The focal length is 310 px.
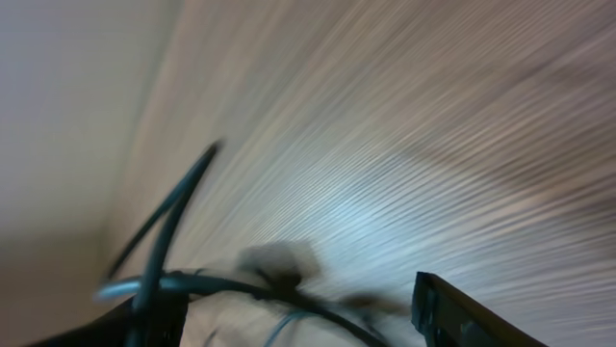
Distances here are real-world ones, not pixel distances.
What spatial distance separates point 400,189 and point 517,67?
0.077 meters

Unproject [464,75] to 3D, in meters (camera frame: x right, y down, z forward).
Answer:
(0.075, -0.046, 0.146)

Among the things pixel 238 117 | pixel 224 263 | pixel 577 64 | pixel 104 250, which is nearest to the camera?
pixel 577 64

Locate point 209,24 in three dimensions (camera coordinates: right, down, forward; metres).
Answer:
(-0.107, -0.166, 0.348)

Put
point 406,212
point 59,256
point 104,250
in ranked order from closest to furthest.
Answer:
point 406,212, point 59,256, point 104,250

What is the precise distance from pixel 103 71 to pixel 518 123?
51.9 centimetres

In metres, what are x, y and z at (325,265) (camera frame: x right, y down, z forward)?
(0.014, 0.064, 0.215)

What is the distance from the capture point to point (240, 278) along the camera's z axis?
0.303m

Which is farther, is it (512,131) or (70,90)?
(70,90)

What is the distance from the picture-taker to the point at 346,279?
20.2cm

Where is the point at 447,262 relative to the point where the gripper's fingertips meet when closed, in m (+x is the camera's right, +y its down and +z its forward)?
(0.070, 0.009, 0.058)

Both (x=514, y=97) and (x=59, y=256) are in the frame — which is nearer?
(x=514, y=97)

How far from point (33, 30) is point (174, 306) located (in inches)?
18.10

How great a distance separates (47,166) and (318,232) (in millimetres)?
622

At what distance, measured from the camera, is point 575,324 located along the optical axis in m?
0.117

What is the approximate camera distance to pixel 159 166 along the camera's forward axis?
487 millimetres

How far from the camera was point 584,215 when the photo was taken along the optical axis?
0.114 metres

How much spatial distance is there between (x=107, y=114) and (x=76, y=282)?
512mm

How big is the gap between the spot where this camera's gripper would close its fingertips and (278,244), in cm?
16.4

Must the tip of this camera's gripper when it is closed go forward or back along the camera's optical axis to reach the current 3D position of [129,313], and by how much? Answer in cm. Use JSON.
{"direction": "back", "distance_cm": 3.0}

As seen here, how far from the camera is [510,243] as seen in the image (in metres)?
0.132

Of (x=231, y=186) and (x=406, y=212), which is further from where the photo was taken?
(x=231, y=186)

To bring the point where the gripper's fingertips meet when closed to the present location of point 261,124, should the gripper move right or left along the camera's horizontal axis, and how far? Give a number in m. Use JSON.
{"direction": "left", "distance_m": 0.038}

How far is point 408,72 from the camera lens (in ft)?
0.548

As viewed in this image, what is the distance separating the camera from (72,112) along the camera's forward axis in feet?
1.640

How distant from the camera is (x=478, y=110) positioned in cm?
14.1

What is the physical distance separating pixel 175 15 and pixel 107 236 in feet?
2.183
